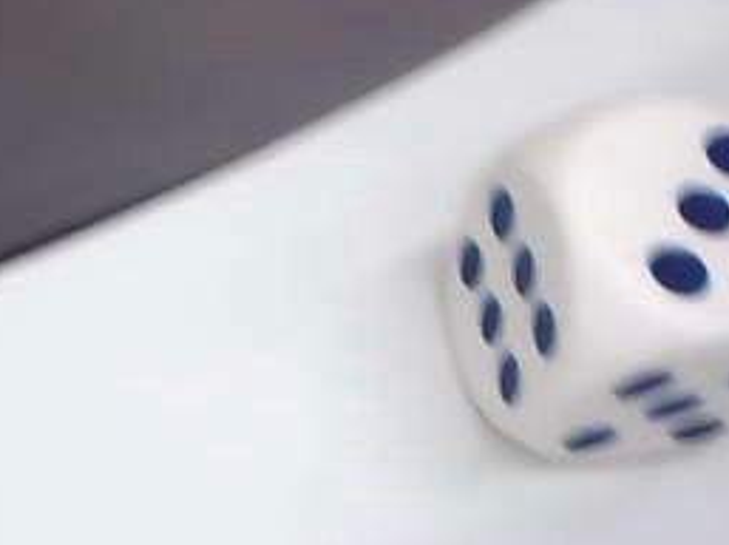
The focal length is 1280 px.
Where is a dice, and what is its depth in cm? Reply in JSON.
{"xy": [639, 279], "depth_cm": 32.9}
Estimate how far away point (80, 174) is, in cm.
107.4
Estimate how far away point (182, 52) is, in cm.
101.0
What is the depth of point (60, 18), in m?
0.89
